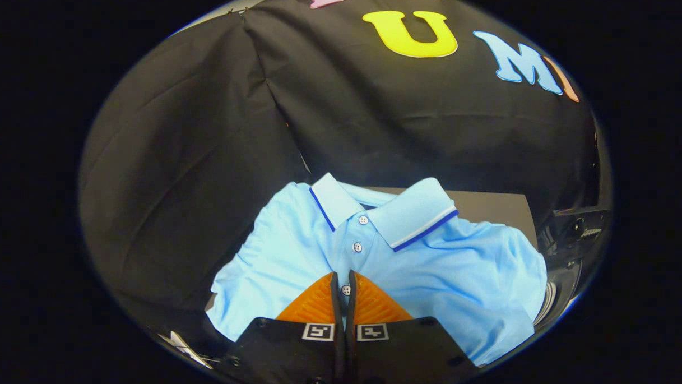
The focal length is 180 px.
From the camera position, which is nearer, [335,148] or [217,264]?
[217,264]

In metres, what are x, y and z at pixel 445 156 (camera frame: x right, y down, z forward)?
(0.418, -0.172, 0.642)

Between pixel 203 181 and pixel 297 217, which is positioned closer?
pixel 297 217

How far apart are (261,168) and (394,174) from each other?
554 mm

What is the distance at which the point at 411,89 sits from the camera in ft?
1.73

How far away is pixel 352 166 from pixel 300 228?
620 mm

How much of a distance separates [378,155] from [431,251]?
2.114 ft

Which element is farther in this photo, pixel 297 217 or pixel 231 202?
pixel 231 202

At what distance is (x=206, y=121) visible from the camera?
0.44 metres

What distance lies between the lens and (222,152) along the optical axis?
51.9 cm

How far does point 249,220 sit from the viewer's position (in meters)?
0.64

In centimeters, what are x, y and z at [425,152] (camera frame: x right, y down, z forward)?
(33.6, -18.8, 66.8)

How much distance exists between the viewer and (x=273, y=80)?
56.3 cm

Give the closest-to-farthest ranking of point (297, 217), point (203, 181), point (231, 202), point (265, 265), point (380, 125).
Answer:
point (265, 265) < point (297, 217) < point (203, 181) < point (231, 202) < point (380, 125)

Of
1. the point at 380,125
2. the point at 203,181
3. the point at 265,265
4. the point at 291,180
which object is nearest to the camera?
the point at 265,265

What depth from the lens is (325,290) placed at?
0.10 metres

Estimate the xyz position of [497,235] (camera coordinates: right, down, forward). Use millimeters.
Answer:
(148, 44, 122)

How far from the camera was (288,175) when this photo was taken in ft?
2.44

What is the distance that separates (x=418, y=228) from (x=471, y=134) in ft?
2.07

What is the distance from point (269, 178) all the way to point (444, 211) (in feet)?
2.15

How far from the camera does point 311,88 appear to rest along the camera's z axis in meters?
0.59

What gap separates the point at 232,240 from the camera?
0.59 metres

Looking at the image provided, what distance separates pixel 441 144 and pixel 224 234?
2.977 feet
